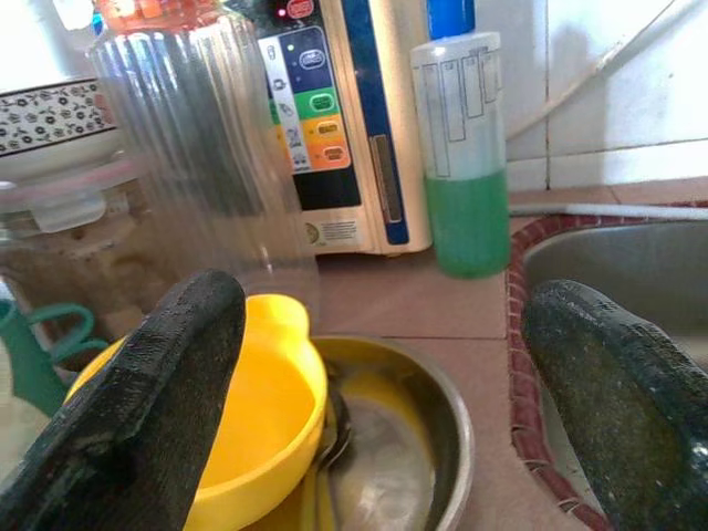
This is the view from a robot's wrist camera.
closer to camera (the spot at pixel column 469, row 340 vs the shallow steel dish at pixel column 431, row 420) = the shallow steel dish at pixel column 431, row 420
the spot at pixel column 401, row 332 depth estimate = 30.5 cm
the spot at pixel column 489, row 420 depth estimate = 22.4 cm
